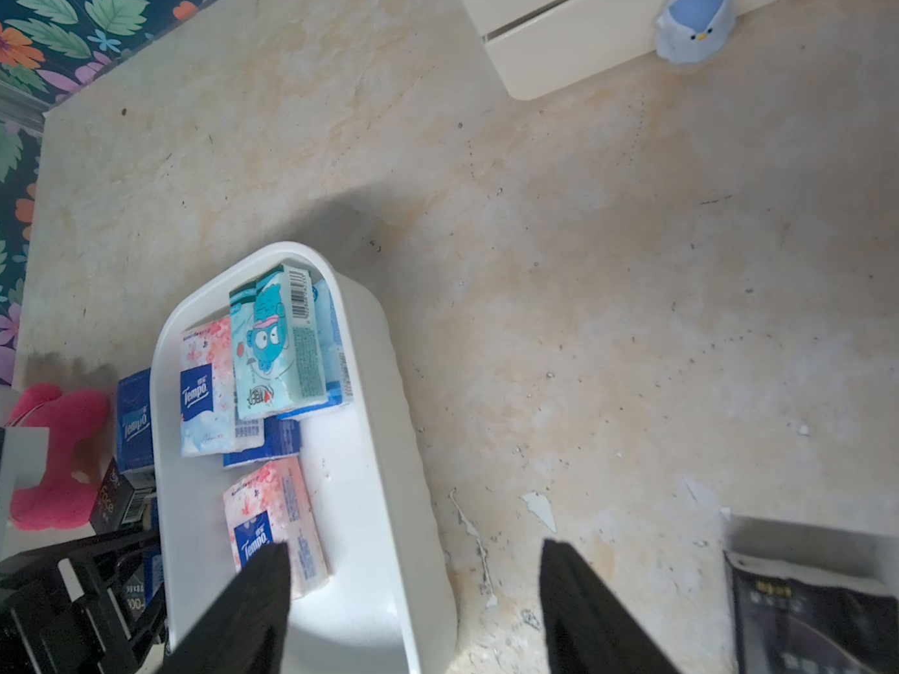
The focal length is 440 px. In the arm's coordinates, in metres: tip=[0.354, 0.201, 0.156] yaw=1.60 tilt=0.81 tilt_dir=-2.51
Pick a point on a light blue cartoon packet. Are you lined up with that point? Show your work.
Light blue cartoon packet: pixel (277, 344)
Spot straight below the gripper: (546, 480)
Error right in the image ~ -0.122 m
Error up in the image ~ 0.063 m
Image right, in the arm's axes = (cos(yaw), sin(yaw)) = (cos(1.60), sin(1.60)) = (-0.029, 1.000)
Image up, in the arm's axes = (-sin(yaw), cos(yaw)) = (-1.000, -0.029)
Move = error right * image right + error up * image up = -0.122 * (-0.029, 1.000) + 0.063 * (-1.000, -0.029) = (-0.059, -0.124) m
Target = tip + move = (0.354, 0.201) + (-0.059, -0.124) = (0.295, 0.077) m
Distance to move = sqrt((-0.059)**2 + (-0.124)**2) = 0.137 m
Lined up (within 0.02 m)? 0.137 >= 0.02, so no
